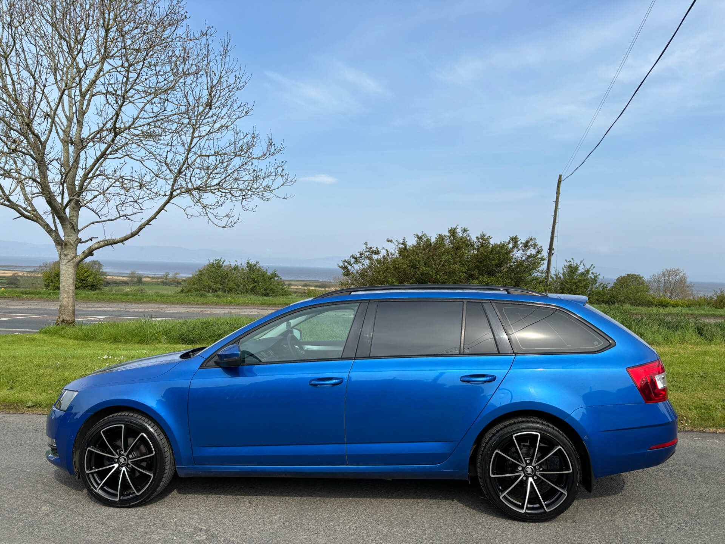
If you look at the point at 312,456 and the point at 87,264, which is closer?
the point at 312,456

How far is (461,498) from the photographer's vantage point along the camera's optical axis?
3912 mm

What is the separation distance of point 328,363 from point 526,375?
4.70 feet

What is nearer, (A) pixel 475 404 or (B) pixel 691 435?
(A) pixel 475 404

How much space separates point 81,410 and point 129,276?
6440 cm

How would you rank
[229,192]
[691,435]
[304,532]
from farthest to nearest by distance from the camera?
[229,192] > [691,435] > [304,532]

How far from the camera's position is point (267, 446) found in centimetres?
375

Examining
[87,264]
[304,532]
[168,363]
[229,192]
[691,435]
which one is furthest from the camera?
[87,264]

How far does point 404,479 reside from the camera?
156 inches

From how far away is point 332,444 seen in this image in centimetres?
369

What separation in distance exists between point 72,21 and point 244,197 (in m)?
5.78

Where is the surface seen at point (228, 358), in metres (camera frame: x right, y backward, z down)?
(-0.99, -3.73, 0.64)

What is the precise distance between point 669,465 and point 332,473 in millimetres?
3078

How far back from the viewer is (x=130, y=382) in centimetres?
391

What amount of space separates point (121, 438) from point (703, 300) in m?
37.1

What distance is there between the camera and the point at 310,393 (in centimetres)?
367

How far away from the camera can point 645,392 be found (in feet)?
11.7

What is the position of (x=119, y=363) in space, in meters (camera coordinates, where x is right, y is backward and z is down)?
(-2.13, -4.44, 0.81)

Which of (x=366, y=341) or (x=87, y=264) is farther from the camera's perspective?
(x=87, y=264)

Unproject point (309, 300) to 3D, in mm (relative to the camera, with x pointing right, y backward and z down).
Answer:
(-439, -4176, 236)

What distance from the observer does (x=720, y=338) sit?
436 inches

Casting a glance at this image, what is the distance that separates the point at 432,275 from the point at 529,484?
1408cm

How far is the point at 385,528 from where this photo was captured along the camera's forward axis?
3418 mm
